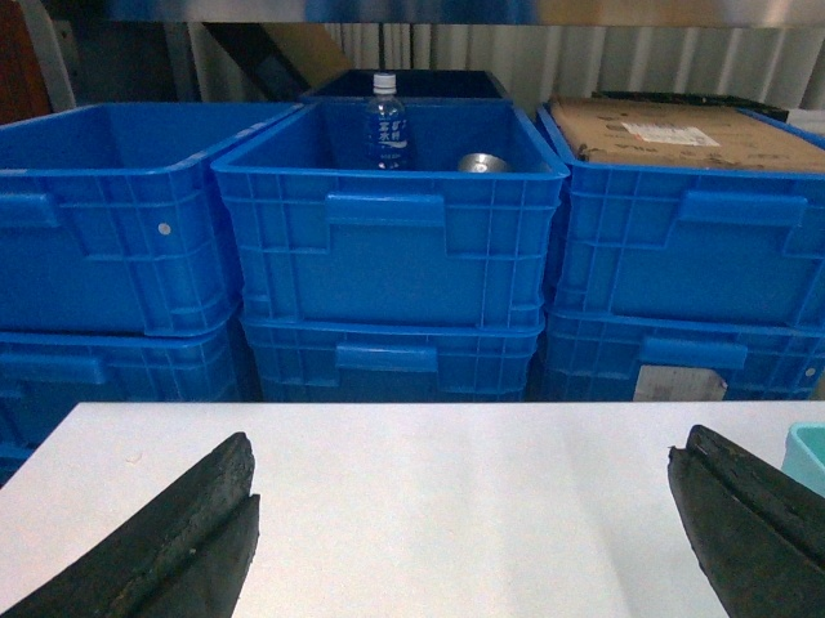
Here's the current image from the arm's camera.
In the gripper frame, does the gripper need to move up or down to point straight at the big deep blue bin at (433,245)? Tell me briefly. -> It's down in the gripper's frame.
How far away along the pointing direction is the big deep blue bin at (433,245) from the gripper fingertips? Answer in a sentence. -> The gripper's remaining advance to be level with the big deep blue bin at (433,245) is 37.0cm.
